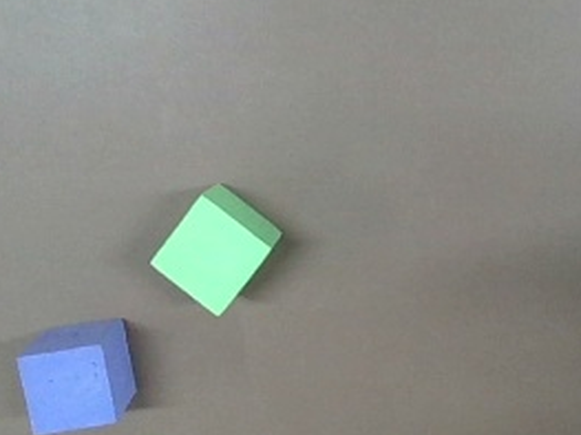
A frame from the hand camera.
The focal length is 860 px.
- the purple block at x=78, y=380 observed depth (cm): 60.6
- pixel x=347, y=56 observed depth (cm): 60.6
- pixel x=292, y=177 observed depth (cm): 62.6
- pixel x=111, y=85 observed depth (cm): 62.2
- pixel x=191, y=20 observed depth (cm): 60.9
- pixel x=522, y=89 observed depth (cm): 60.3
